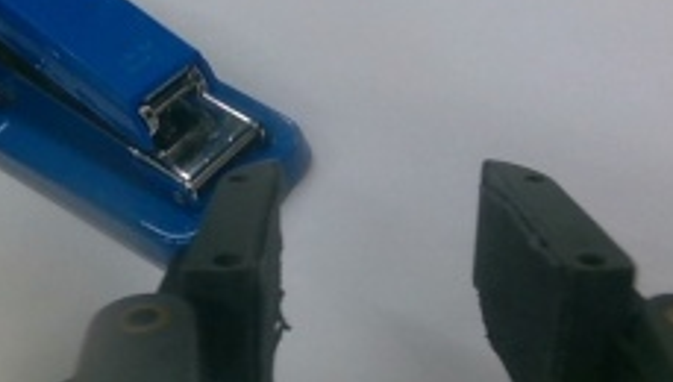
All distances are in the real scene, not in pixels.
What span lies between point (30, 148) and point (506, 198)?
13.5cm

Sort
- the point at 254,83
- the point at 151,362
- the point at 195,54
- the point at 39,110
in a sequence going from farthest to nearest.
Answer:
the point at 254,83, the point at 39,110, the point at 195,54, the point at 151,362

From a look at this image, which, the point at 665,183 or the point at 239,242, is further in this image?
the point at 665,183

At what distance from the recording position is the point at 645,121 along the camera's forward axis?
168 millimetres

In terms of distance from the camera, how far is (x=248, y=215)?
3.27 inches

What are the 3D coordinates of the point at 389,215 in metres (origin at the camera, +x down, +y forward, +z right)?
(0.006, 0.157, 0.013)

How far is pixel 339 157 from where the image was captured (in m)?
0.171

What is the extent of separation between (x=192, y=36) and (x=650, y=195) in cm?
14.7

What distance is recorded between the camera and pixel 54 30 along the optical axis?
14.7cm

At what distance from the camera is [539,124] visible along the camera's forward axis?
6.77 inches

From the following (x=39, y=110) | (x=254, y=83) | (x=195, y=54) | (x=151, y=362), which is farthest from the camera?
(x=254, y=83)

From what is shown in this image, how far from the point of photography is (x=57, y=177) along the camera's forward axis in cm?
16.4

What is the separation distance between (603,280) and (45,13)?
0.136 m

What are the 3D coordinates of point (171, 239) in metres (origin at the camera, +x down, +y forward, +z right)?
(0.011, 0.147, -0.038)

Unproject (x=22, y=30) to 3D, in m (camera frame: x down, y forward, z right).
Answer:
(-0.038, 0.149, -0.075)

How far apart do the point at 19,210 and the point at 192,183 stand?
0.058m

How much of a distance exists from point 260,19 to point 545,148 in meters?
0.105

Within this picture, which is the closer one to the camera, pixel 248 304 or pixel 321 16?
pixel 248 304

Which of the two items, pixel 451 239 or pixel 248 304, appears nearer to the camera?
pixel 248 304

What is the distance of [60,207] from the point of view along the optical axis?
0.169 m

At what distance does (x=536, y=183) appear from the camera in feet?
0.296

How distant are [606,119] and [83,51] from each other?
0.437ft

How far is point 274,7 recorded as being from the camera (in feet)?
0.718
